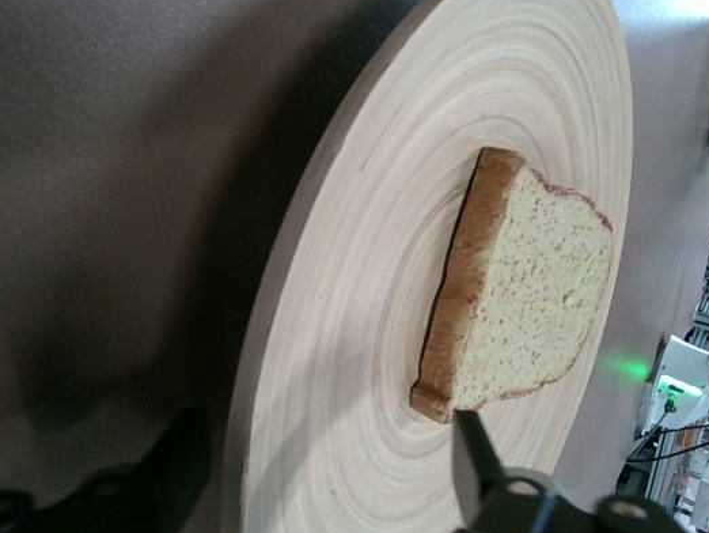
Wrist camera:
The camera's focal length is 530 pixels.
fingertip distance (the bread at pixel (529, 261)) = 13 cm.
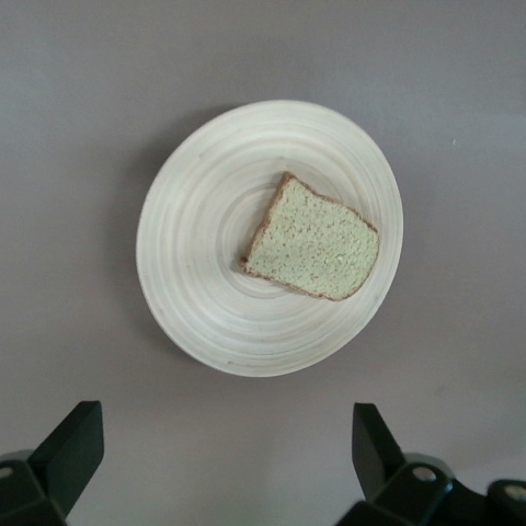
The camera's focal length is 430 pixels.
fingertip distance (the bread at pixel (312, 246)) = 33 cm.
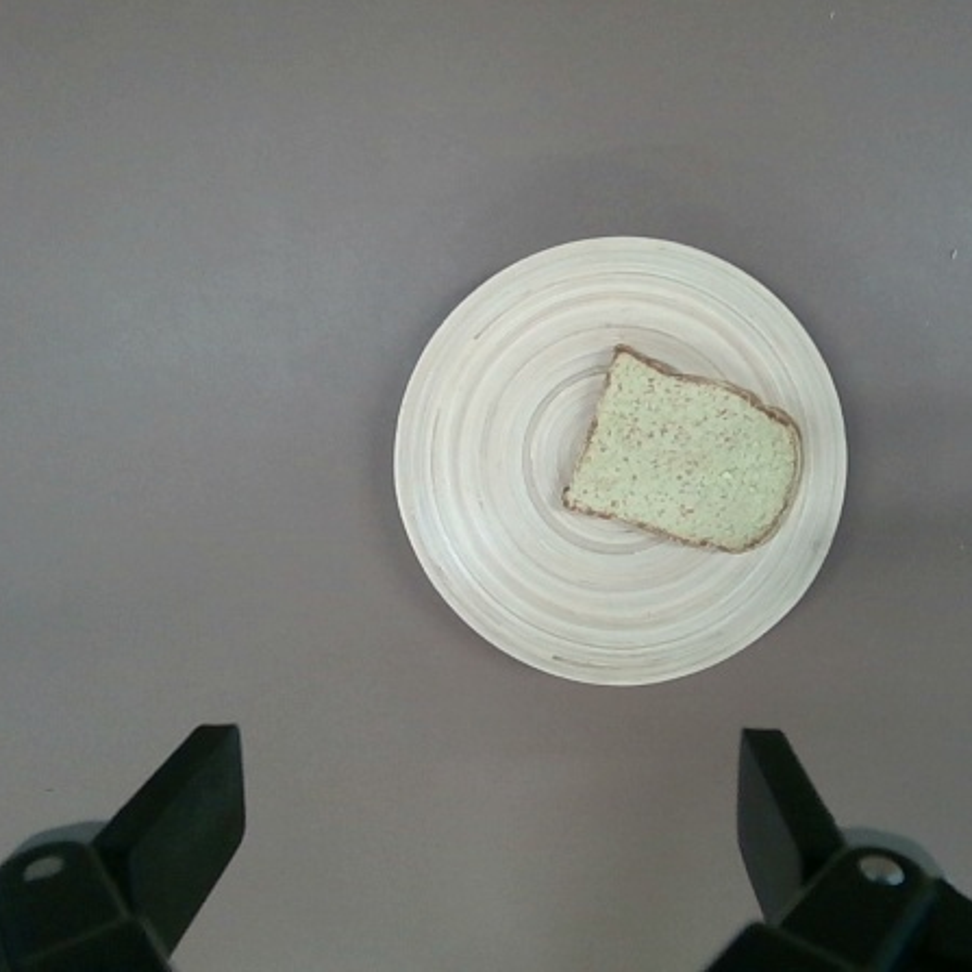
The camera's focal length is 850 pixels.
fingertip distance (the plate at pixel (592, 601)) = 44 cm.
